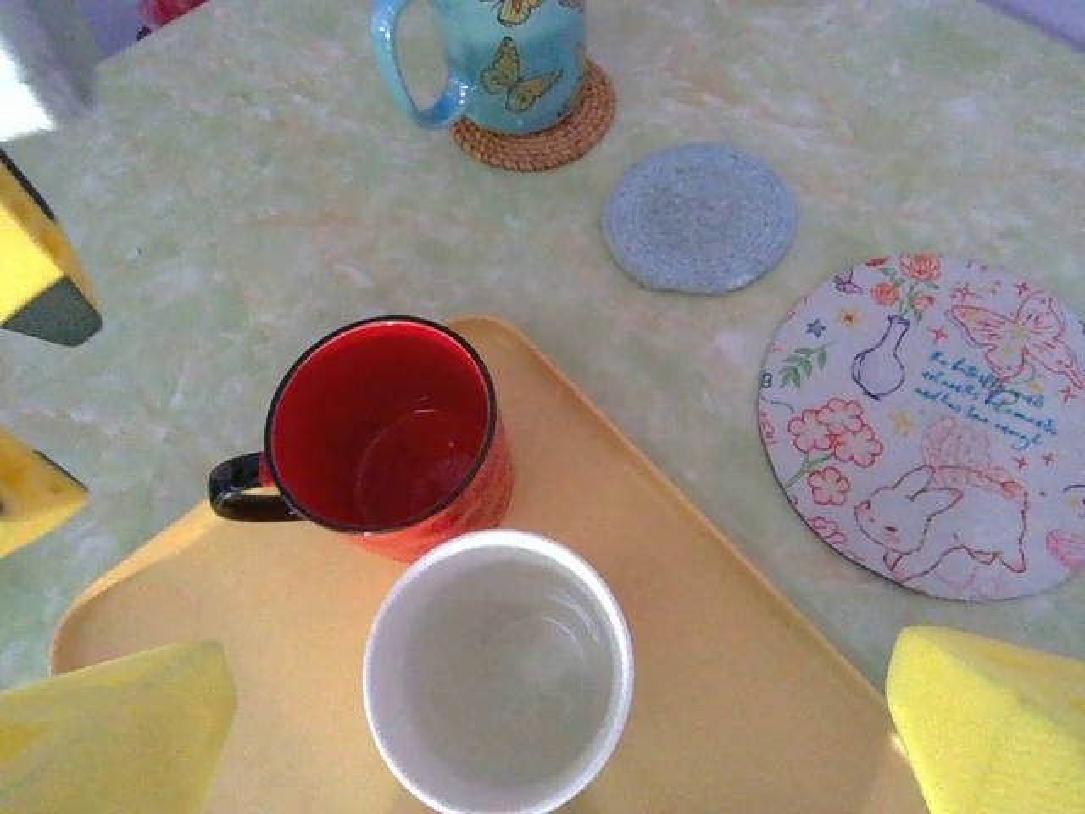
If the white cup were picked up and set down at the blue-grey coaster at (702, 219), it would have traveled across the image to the right.
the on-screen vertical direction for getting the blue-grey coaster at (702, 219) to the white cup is down
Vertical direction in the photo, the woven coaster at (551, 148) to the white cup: down.
